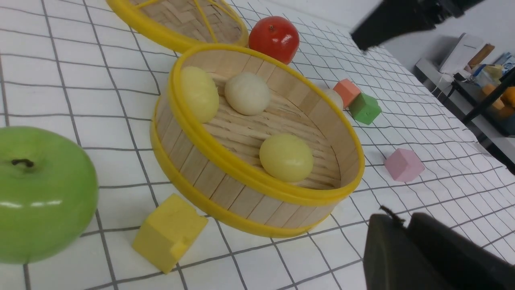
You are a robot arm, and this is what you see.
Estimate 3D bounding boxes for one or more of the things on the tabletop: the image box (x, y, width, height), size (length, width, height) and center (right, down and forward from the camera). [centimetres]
yellow cube: [132, 194, 76, 80], [3.4, 3.4, 3.4], [-6.5, 6.6, 26.4] cm

